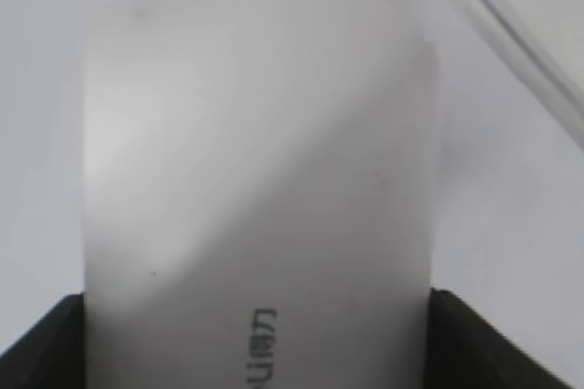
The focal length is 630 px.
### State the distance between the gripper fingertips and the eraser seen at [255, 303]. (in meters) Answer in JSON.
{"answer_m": 0.020}

